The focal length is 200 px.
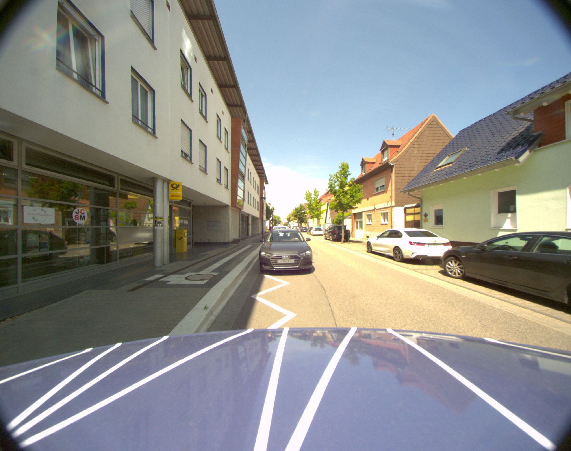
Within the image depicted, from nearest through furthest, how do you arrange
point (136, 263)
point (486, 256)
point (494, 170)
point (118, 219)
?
point (486, 256)
point (118, 219)
point (136, 263)
point (494, 170)

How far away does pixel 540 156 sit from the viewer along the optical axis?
7467mm

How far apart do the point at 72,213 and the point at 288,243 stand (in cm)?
656

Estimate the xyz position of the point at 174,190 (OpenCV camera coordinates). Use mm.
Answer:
(-4039, -1341, 7192)

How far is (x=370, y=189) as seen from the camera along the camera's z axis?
21378 mm

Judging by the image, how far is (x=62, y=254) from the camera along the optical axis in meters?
5.48

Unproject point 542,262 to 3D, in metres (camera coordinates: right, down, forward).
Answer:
(4.96, 0.68, 3.89)

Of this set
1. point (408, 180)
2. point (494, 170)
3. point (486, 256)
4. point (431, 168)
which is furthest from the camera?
point (408, 180)

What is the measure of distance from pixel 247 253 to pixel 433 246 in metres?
8.61

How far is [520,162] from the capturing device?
7580 millimetres

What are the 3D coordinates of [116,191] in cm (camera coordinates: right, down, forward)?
(-541, -116, 637)

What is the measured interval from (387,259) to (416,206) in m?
8.34

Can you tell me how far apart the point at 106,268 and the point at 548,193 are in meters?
15.1

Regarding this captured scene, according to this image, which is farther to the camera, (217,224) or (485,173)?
(217,224)

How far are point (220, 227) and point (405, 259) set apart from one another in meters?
12.3

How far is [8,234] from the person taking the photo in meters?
3.68

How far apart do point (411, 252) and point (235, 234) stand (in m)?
13.1

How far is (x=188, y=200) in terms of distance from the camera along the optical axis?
11.5 m

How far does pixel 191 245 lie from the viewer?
49.6ft

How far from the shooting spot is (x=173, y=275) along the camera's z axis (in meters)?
6.19

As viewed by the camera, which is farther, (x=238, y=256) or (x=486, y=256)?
(x=238, y=256)

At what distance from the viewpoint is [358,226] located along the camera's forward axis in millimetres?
25164

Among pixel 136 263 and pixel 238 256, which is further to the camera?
pixel 238 256
